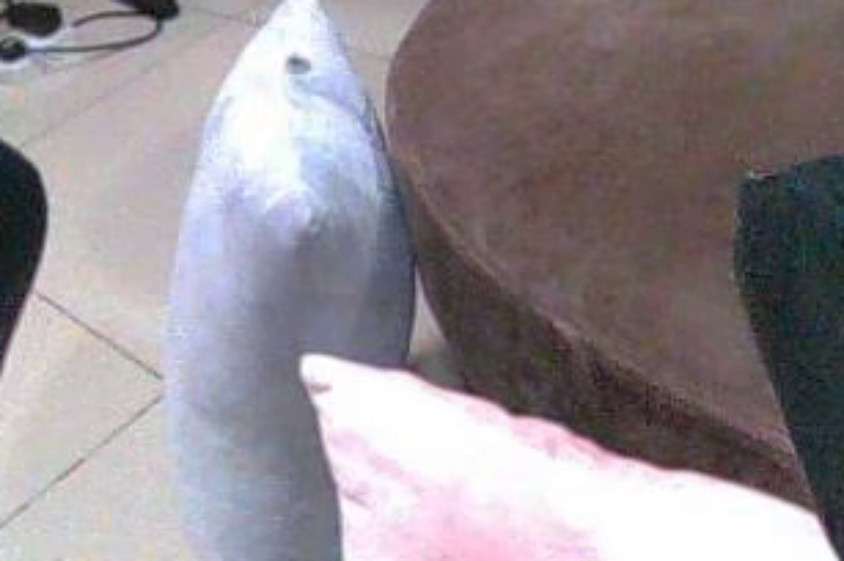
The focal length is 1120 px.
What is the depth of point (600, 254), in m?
0.499
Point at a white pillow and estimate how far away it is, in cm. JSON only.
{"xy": [292, 268], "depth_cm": 61.2}
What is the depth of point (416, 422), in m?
0.459
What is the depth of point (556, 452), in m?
0.434
